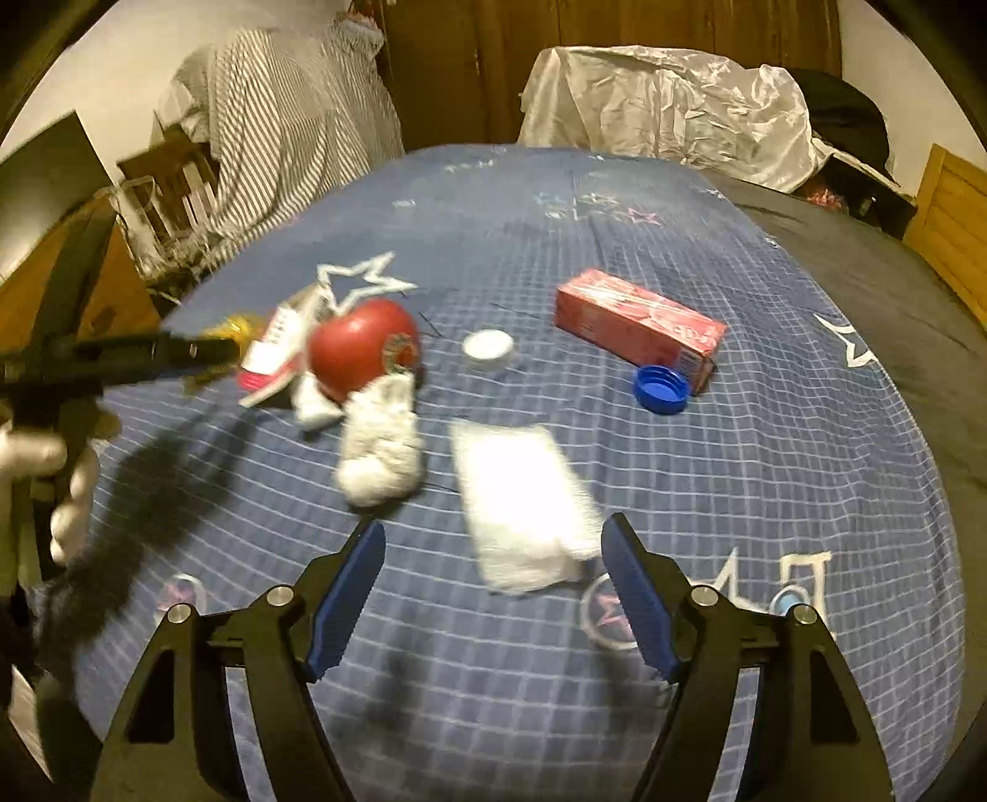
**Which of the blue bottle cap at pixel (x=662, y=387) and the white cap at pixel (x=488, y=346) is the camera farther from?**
The white cap is deeper.

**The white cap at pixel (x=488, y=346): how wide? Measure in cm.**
Approximately 3.5 cm.

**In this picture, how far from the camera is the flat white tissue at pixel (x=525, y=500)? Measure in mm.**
Depth: 158 mm.

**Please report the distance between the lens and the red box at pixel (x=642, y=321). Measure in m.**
0.238 m from the camera.

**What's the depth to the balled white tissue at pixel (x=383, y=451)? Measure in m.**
Around 0.174 m.

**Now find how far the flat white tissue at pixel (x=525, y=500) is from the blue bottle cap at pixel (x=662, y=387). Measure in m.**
Estimated: 0.131 m.

